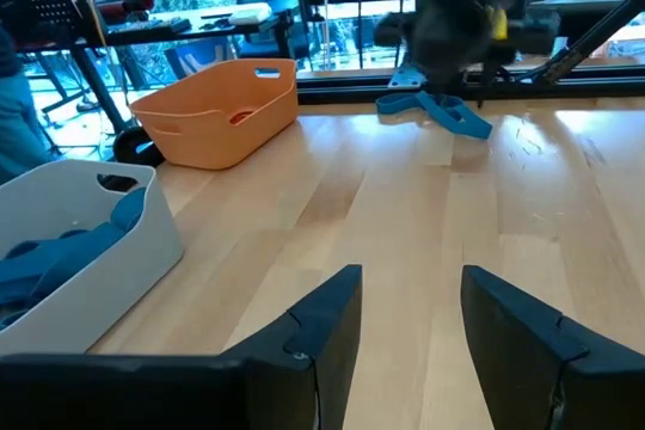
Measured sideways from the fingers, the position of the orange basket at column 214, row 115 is 7.5 in left.
